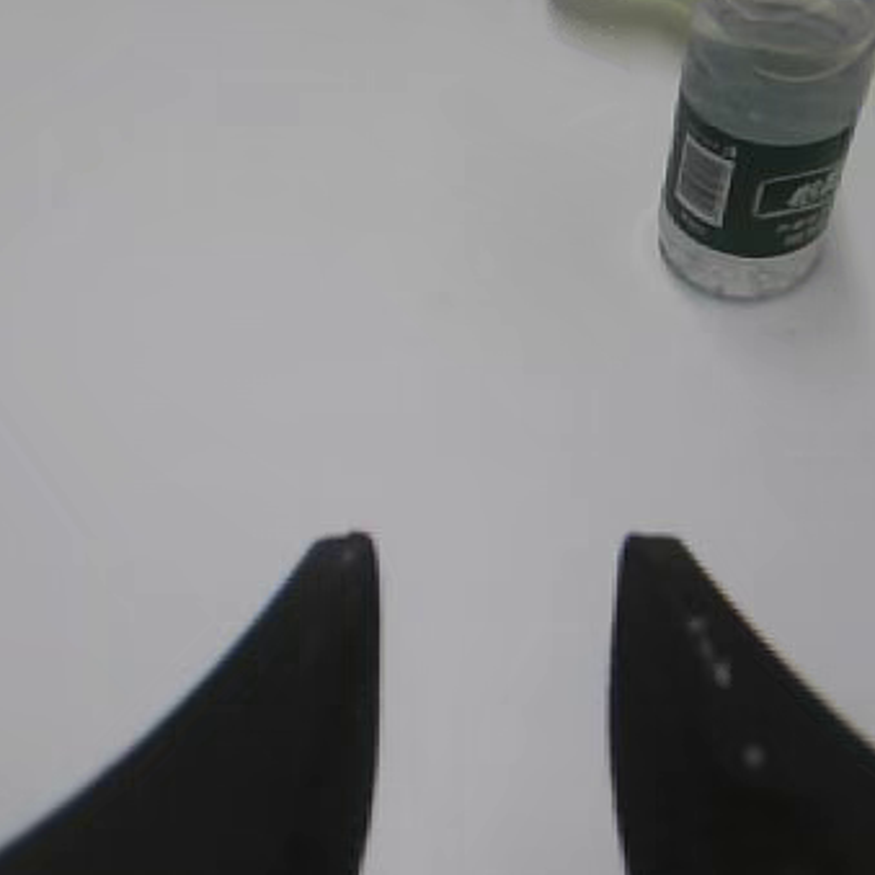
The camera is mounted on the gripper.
Question: Work out how far left or right the bottle seen at (773,101) is from the claw.
A) 9 cm to the left
B) 9 cm to the right
Answer: B

Question: Would moving the gripper 10 cm in its pointing direction leave it still before the bottle seen at (773,101)?
A) Yes
B) No
Answer: A

